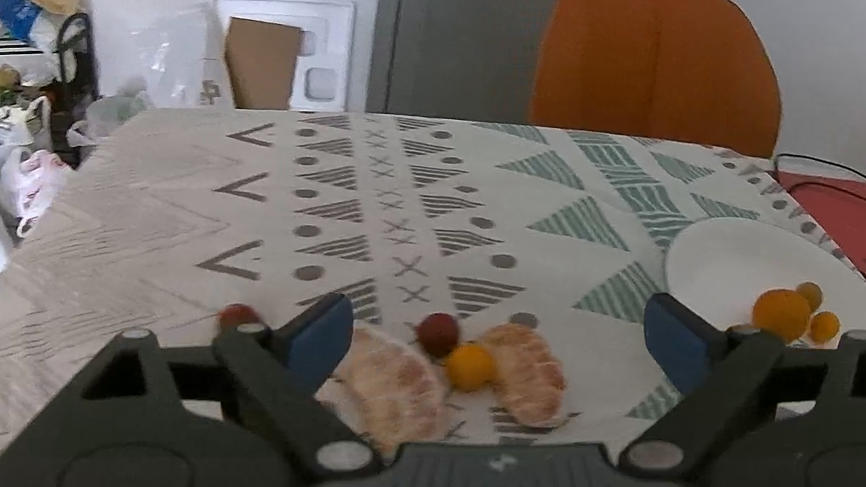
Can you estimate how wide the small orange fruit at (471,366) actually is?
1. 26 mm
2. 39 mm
1.
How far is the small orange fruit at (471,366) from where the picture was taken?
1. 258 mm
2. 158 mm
1.
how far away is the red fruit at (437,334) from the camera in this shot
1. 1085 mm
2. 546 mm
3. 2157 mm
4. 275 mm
4.
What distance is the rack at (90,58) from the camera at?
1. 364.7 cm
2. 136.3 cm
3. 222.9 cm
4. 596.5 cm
2.
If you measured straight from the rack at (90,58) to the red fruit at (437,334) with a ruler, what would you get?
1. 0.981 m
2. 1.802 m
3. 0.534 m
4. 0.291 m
2.
